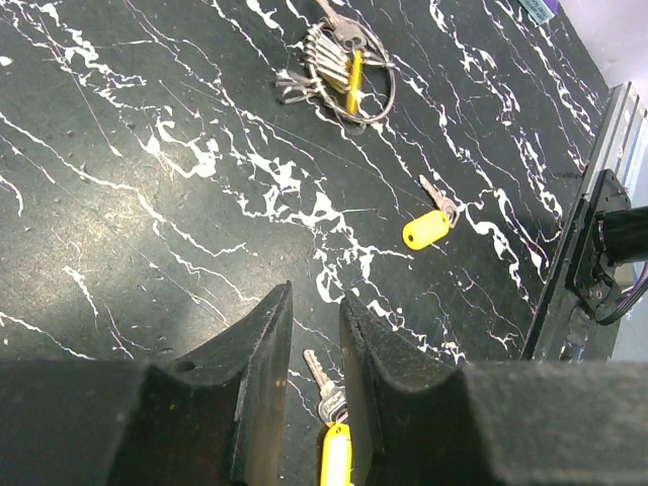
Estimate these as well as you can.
Is pixel [74, 127] nearer than 8.6 cm to the camera or not? True or false? false
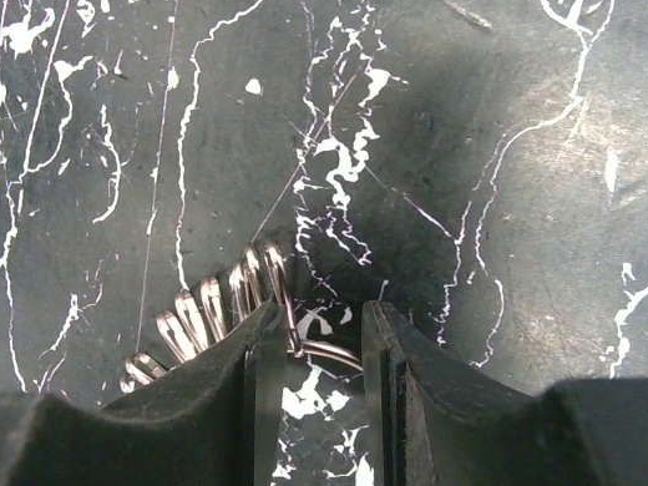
Is pixel [290, 183] nearer than 36 cm to the camera or not? True or false? true
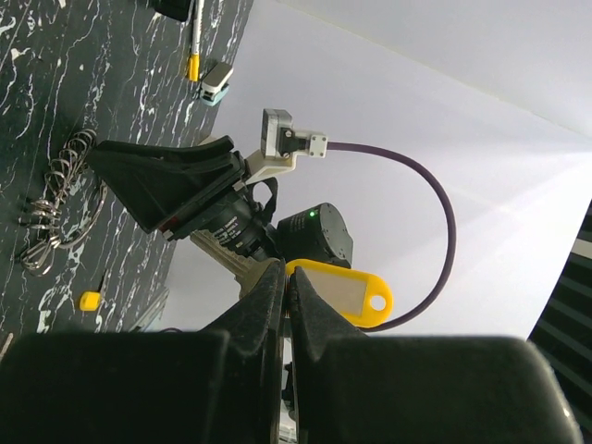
Is pixel [366, 250] nearer than 200 cm to the camera or not? True or false? true
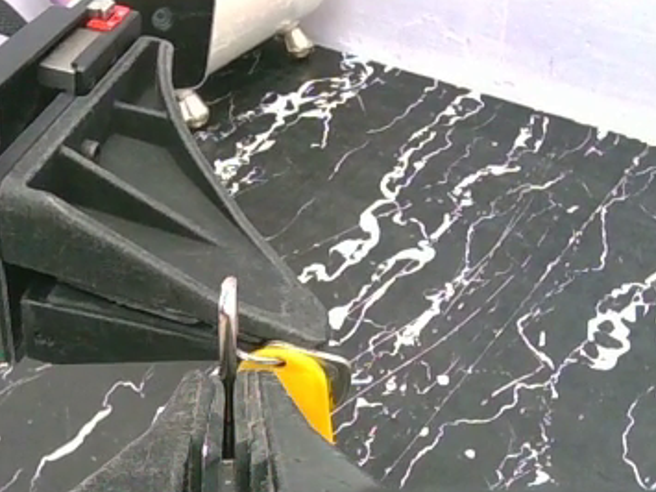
Is pixel [525, 93] nearer than 100 cm to the camera or not? True or false? true
